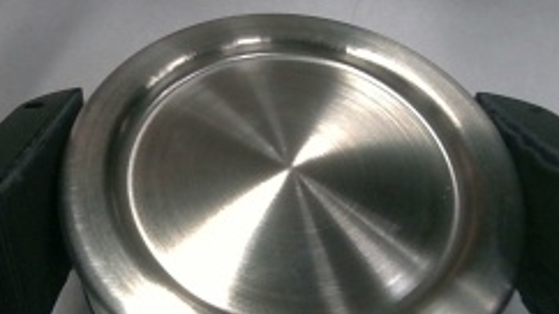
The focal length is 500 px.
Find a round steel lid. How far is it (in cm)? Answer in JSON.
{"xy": [294, 199], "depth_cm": 7.6}
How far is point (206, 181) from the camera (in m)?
0.078
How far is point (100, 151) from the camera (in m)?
0.079
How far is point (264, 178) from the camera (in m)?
0.078
